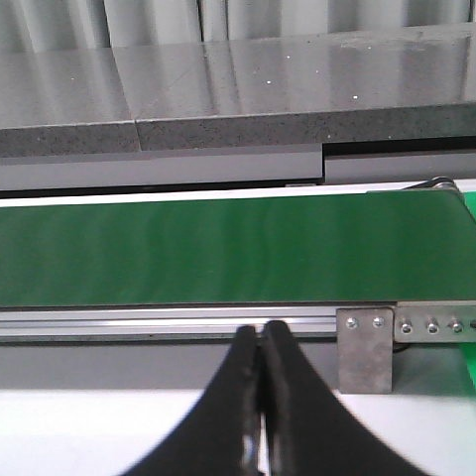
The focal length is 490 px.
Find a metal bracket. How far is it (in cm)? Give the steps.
Position in the image: (365, 329)
Opposite edges: (338, 350), (392, 350)
Span in pixels = 392 - 338 = 54 px
Real span ≈ 3.3 cm
Depth = focal length × real span / span in pixels = 490 × 3.3 / 54 = 29.9 cm
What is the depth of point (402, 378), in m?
0.335
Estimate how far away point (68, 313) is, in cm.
31.6
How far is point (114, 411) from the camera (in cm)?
33.2
